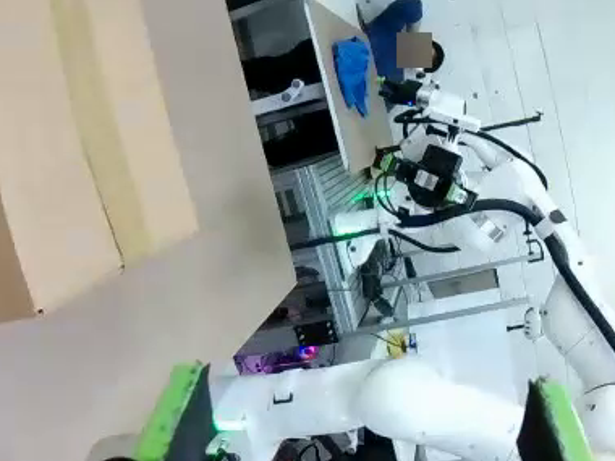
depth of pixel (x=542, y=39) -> about 312.2 cm
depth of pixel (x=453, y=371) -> about 194.5 cm
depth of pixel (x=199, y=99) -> about 88.5 cm
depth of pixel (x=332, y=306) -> about 197.5 cm
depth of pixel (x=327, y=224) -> about 188.0 cm
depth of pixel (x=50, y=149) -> about 39.3 cm
